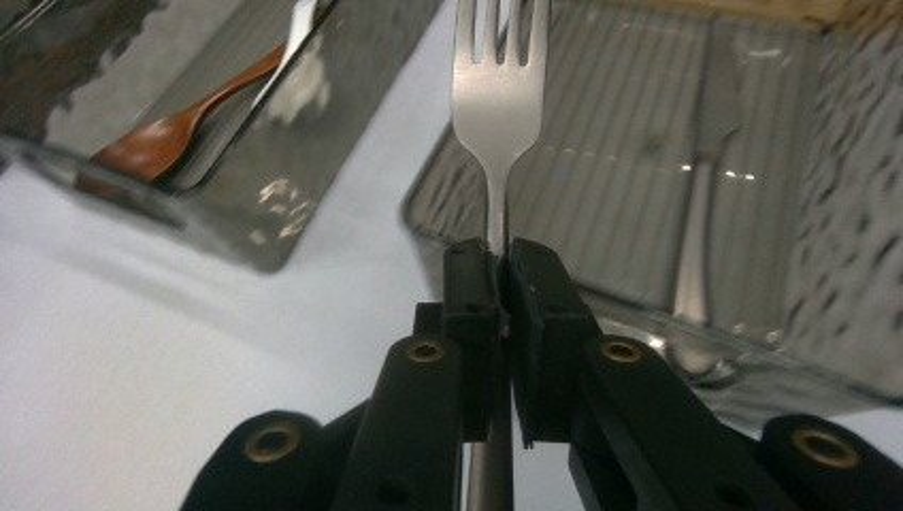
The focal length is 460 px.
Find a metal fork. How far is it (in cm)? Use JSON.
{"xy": [497, 86], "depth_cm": 9.9}
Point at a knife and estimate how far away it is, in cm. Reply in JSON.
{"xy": [716, 122], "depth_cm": 25.3}
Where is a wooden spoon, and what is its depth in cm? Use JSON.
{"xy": [145, 154], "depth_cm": 25.9}
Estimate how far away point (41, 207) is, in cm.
27.4
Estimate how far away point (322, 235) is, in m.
0.246
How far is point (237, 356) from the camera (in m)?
0.220
